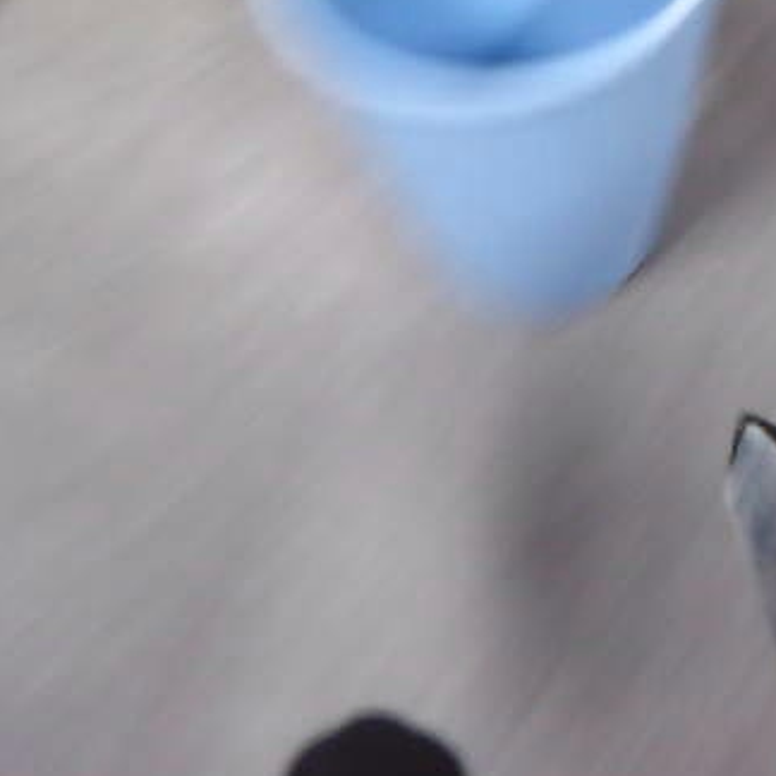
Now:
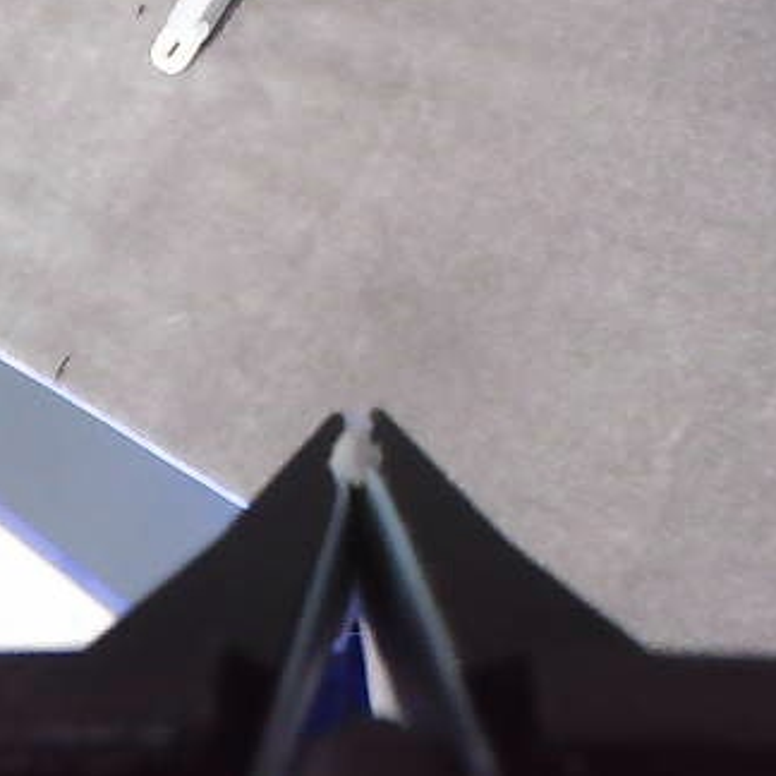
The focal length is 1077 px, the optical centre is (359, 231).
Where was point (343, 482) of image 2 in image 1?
on the gripper
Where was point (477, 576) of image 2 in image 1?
on the gripper
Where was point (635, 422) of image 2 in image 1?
out of view
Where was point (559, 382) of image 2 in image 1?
out of view
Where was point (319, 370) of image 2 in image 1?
out of view
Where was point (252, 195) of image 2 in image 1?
out of view
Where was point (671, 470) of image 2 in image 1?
out of view
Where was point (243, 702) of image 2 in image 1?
on the gripper
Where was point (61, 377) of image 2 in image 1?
out of view
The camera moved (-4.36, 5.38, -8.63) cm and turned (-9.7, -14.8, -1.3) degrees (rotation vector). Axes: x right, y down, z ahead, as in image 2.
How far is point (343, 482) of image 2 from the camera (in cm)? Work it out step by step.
Same point in image 1: it moves with the camera, so can't triangulate
Depth by eye: about 11.0 cm
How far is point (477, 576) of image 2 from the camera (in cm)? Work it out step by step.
Same point in image 1: it moves with the camera, so can't triangulate
Depth by eye: about 9.1 cm
